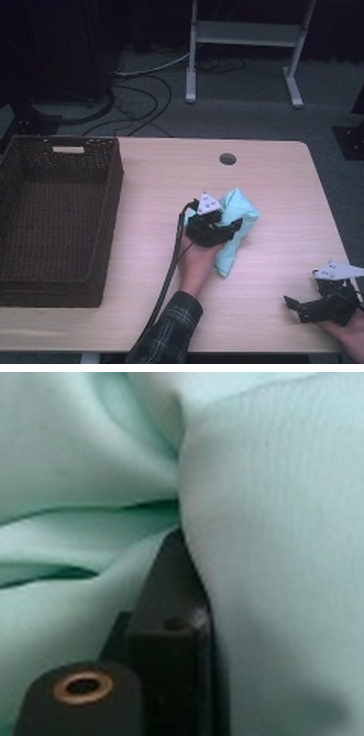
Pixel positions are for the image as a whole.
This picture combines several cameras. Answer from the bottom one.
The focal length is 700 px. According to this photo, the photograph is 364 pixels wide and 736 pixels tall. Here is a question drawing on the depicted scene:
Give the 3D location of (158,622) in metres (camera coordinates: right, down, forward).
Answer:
(-0.002, 0.007, 0.077)

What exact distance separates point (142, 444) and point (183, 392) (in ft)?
0.04

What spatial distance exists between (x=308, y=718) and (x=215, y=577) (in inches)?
0.75

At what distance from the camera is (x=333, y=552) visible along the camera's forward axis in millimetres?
76

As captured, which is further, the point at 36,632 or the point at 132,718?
the point at 36,632

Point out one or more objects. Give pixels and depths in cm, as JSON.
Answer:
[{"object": "cloth", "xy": [353, 577], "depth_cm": 7.5}]

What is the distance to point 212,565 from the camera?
0.08 m

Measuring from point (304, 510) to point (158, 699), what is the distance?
2.6 cm

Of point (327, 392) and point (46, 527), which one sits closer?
point (327, 392)

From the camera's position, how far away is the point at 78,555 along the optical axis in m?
0.11

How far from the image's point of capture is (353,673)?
7.3 centimetres

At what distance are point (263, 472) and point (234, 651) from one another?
0.02 meters

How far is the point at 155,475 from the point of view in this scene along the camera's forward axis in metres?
0.10

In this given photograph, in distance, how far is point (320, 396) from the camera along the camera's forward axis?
0.08 m

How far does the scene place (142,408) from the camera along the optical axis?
9.9 centimetres

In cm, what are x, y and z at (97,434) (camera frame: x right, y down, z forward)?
(-1.1, -1.7, 9.9)

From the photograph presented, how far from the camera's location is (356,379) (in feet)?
0.26
